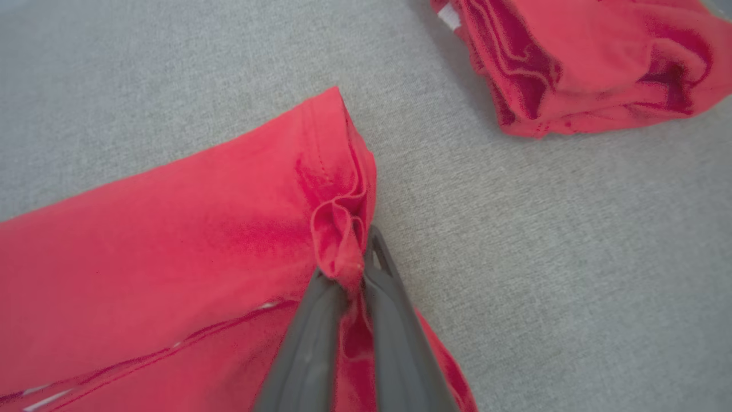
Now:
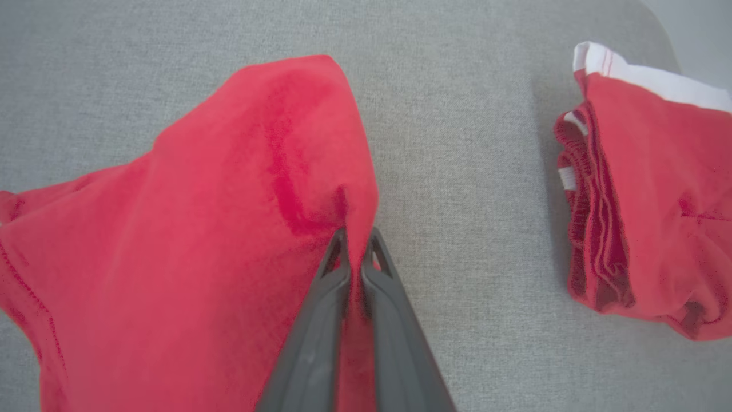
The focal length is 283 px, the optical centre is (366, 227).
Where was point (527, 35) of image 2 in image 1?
out of view
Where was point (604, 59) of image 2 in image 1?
out of view
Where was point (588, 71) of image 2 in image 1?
out of view
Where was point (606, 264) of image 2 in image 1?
[512, 54]
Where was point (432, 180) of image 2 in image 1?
[291, 83]
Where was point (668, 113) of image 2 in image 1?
out of view
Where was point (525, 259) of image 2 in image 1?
[436, 121]
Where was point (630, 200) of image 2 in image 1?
out of view
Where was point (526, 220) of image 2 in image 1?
[421, 79]
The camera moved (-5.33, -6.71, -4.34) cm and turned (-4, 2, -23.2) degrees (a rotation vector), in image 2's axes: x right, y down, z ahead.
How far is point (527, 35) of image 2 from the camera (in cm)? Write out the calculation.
In image 1: out of view, so can't triangulate
Estimated depth ≈ 22.8 cm
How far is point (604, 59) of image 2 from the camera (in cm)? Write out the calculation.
In image 1: out of view, so can't triangulate
Estimated depth ≈ 15.8 cm
